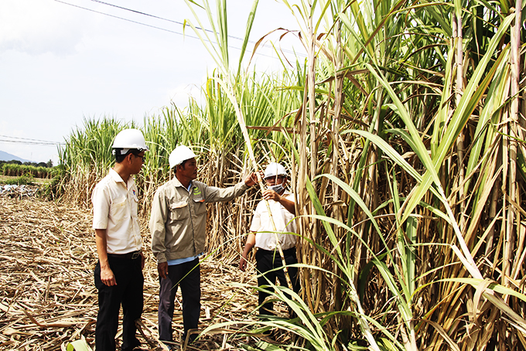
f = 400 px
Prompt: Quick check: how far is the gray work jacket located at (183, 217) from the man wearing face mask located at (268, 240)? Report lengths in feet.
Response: 2.7 feet.

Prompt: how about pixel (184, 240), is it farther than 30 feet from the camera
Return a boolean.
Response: False

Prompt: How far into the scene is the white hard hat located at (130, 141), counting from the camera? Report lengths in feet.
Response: 10.7 feet.

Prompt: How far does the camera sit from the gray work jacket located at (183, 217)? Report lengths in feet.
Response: 12.2 feet.

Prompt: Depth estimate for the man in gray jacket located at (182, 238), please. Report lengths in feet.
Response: 12.0 feet.

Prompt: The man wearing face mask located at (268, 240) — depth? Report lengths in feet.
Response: 12.2 feet.

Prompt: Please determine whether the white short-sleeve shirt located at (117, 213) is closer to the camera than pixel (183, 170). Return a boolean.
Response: True

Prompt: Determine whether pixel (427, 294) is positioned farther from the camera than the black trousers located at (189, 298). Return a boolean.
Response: False

